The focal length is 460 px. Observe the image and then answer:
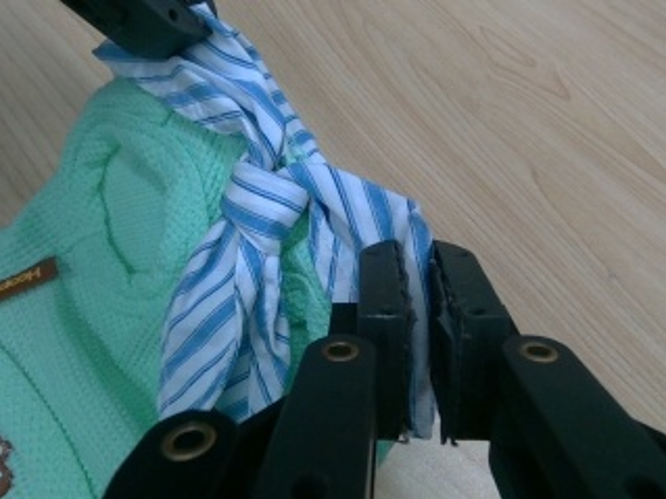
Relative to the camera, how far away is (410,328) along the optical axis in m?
0.086

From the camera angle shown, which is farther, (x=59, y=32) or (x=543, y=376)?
(x=59, y=32)

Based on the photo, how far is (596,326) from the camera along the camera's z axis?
17.3 centimetres

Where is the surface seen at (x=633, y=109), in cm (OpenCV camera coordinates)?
(15.3, -7.1, 21.7)

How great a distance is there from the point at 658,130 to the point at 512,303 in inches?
5.00

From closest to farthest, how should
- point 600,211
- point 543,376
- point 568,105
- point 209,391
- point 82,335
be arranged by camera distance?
point 543,376 < point 209,391 < point 82,335 < point 600,211 < point 568,105

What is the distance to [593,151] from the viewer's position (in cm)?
20.6

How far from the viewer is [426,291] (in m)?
0.090

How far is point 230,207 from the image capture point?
10.1 centimetres

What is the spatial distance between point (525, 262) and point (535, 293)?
0.55 inches

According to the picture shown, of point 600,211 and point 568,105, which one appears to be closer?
point 600,211

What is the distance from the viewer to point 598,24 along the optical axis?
240mm

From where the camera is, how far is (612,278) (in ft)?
0.595

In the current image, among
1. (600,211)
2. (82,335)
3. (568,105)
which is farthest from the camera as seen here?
(568,105)

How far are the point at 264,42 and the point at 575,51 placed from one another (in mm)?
163

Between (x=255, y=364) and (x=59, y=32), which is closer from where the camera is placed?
(x=255, y=364)

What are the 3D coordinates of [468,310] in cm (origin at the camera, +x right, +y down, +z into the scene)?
(2.2, 1.0, 7.2)

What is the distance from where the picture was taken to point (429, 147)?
0.674 feet

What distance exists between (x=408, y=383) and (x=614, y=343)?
13.5 cm

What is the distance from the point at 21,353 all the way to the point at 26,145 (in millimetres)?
90

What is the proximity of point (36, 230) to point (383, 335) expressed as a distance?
162mm

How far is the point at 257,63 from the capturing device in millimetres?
134

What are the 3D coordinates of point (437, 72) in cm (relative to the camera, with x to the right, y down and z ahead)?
(5.3, -8.9, 22.3)
